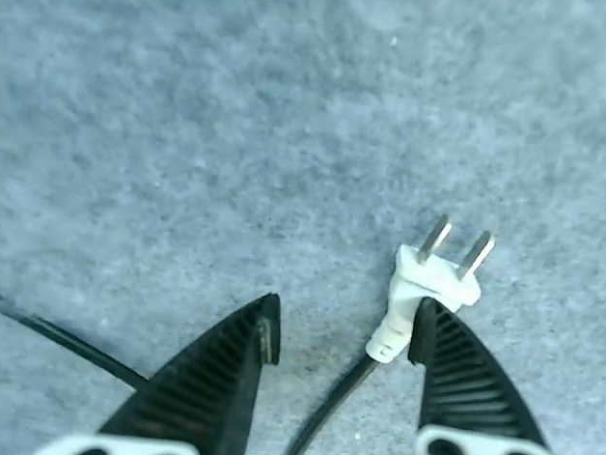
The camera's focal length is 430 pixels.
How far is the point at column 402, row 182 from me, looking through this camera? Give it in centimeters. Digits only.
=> 11.1
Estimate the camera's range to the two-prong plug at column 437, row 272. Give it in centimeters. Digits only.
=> 12.1
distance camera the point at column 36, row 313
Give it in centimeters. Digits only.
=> 14.0
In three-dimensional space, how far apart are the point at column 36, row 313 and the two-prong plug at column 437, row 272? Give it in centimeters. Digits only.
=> 12.4
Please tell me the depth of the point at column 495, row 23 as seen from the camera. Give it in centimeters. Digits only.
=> 9.3
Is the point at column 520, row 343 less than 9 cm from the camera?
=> no
